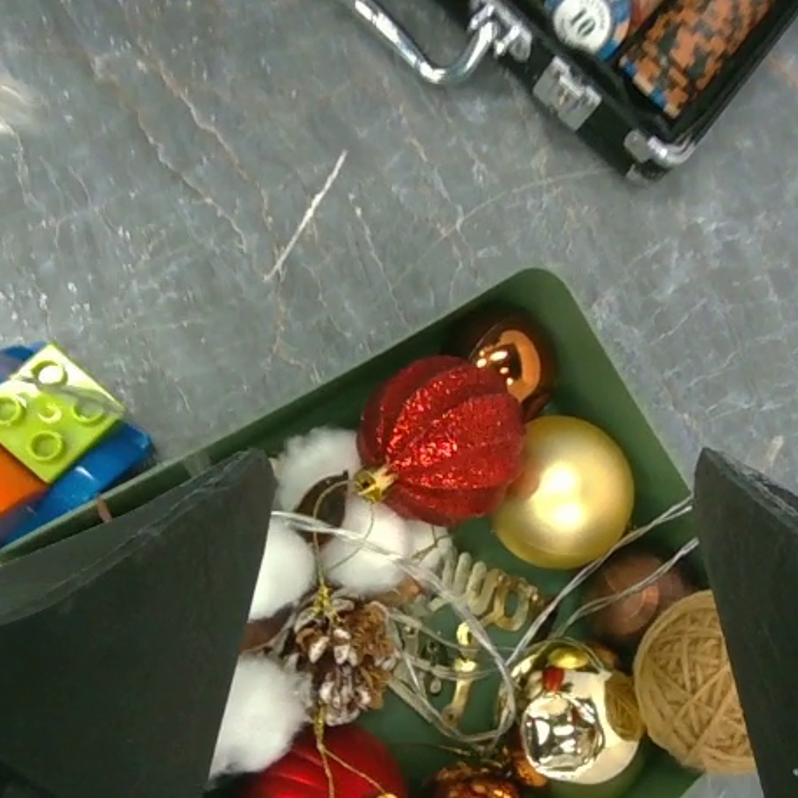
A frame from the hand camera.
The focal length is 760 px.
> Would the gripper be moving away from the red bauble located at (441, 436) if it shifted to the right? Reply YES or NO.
YES
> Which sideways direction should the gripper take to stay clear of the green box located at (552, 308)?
left
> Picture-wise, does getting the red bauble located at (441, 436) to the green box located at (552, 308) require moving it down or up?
up
